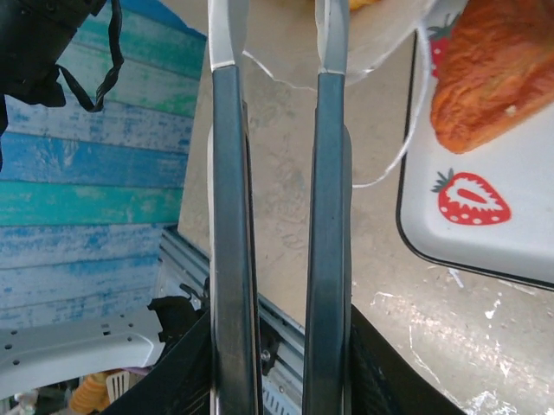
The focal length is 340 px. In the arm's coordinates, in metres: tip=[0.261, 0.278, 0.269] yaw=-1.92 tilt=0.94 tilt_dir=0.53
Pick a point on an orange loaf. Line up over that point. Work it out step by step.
Orange loaf: at (497, 67)
Where the gripper would land: (518, 257)
Gap right in the picture ~ 0.002 m
Gap up in the picture ~ 0.142 m
Picture right, in the arm's axes = (cos(yaw), sin(yaw)) = (cos(-1.92), sin(-1.92)) = (-0.342, -0.940)
Picture up, in the arm's axes = (-sin(yaw), cos(yaw)) = (0.940, -0.342)
Move = gap right * picture right + gap up * picture up = 0.002 * (-0.342, -0.940) + 0.142 * (0.940, -0.342) = (0.133, -0.050) m
Goal = tip + move = (0.261, 0.278) + (0.133, -0.050) = (0.394, 0.228) m
Length of the move = sqrt(0.133**2 + (-0.050)**2) = 0.142 m
Lined up already (within 0.02 m)? 0.142 >= 0.02, so no
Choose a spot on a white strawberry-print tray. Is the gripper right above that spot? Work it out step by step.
White strawberry-print tray: at (476, 209)
Where the gripper would land: (518, 257)
Gap right in the picture ~ -0.030 m
Gap up in the picture ~ 0.040 m
Picture right, in the arm's axes = (cos(yaw), sin(yaw)) = (cos(-1.92), sin(-1.92)) = (-0.342, -0.940)
Picture up, in the arm's axes = (-sin(yaw), cos(yaw)) = (0.940, -0.342)
Move = gap right * picture right + gap up * picture up = -0.030 * (-0.342, -0.940) + 0.040 * (0.940, -0.342) = (0.048, 0.015) m
Goal = tip + move = (0.261, 0.278) + (0.048, 0.015) = (0.309, 0.293) m
Length of the move = sqrt(0.048**2 + 0.015**2) = 0.050 m
Lined up (within 0.02 m)? 0.050 >= 0.02, so no
